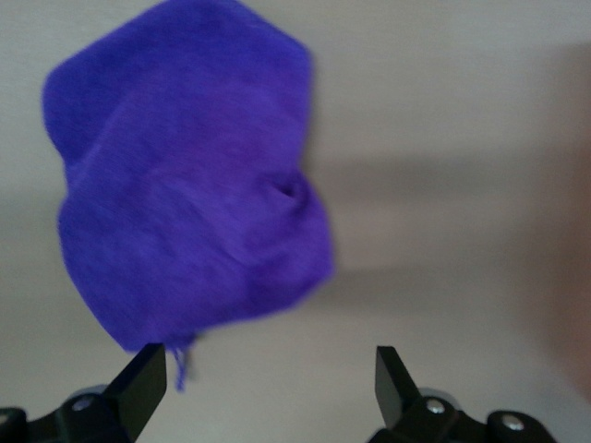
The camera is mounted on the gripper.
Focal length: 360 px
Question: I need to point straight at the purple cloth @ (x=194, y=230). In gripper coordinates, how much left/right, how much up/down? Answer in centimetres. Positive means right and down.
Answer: [-5.0, -5.0]

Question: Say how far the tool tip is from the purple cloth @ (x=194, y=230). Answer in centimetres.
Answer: 8.9

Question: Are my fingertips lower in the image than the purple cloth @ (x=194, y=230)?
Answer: yes

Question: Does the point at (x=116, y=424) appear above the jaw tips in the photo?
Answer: no

